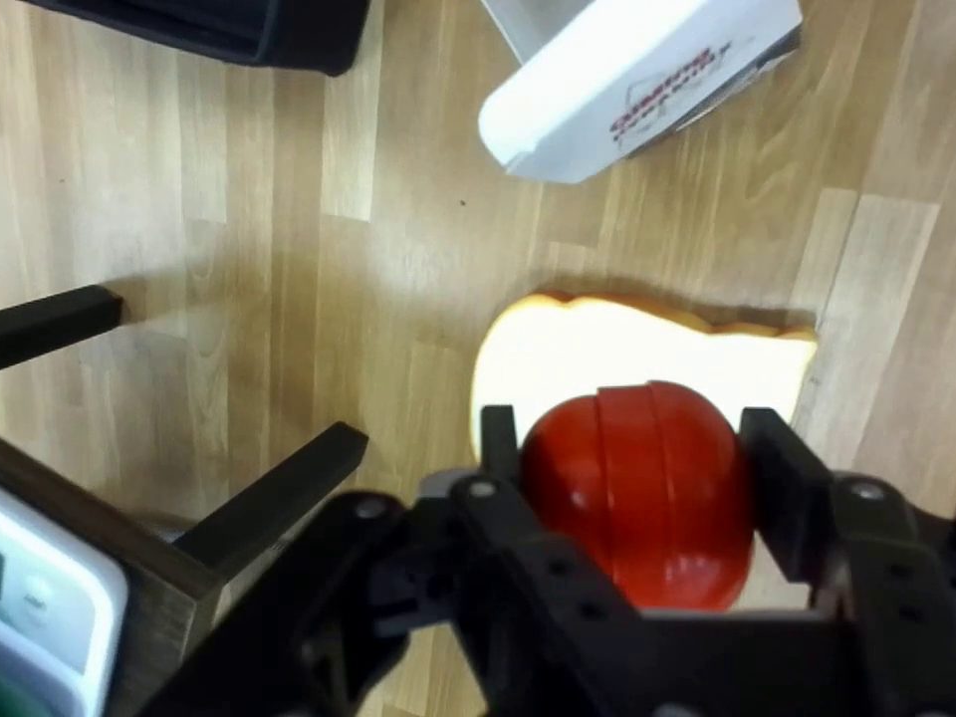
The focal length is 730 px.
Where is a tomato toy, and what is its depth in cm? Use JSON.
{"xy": [640, 488], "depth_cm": 13.9}
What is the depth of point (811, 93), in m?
0.263
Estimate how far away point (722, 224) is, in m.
0.287
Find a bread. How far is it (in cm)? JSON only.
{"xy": [621, 348], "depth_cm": 29.4}
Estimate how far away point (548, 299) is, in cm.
29.9
